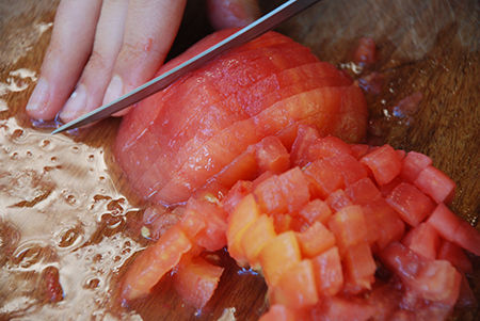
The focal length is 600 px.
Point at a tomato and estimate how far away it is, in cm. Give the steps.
Location: (233, 116)
Edges: (117, 159), (341, 74)
Size in the image = sqrt((341 - 117)^2 + (159 - 74)^2) = 240 px
Actual size ≈ 7.3 cm
Depth = focal length * actual size / size in the image = 600 * 7.3 / 240 = 18.2 cm
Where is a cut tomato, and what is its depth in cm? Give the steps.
Location: (155, 263)
Edges: (122, 298), (184, 234)
Size in the image = sqrt((184 - 122)^2 + (298 - 234)^2) = 89 px
Actual size ≈ 2.4 cm
Depth = focal length * actual size / size in the image = 600 * 2.4 / 89 = 16.2 cm
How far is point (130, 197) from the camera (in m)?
0.186
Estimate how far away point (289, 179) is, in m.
0.156
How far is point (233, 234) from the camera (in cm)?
15.6
